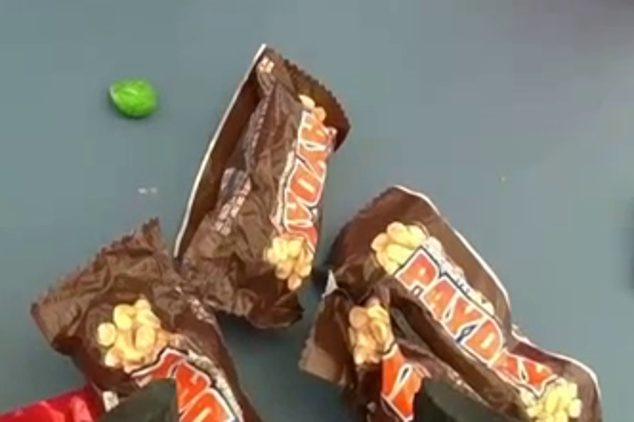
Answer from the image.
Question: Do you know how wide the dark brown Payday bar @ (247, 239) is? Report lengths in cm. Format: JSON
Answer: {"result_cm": 3.9}

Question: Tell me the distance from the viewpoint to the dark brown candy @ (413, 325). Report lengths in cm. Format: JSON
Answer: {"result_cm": 17.5}

